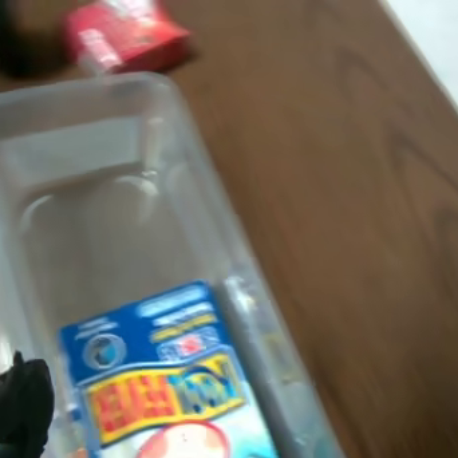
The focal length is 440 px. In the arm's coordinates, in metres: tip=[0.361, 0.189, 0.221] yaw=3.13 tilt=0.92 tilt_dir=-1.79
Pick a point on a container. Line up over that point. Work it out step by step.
Container: at (99, 222)
Going straight down, the gripper lands at: (185, 433)
Gap right in the image ≈ -0.076 m
Gap up in the image ≈ 0.150 m
Image right, in the arm's axes = (cos(yaw), sin(yaw)) = (cos(3.13), sin(3.13)) = (-1.000, 0.012)
Image up, in the arm's axes = (-sin(yaw), cos(yaw)) = (-0.012, -1.000)
Move = gap right * image right + gap up * image up = -0.076 * (-1.000, 0.012) + 0.150 * (-0.012, -1.000) = (0.074, -0.151) m
New position = tip + move = (0.361, 0.189) + (0.074, -0.151) = (0.435, 0.038) m
Distance to move = sqrt(0.074^2 + (-0.151)^2) = 0.168 m
Lined up before the move (within 0.02 m)? 0.168 >= 0.02, so no
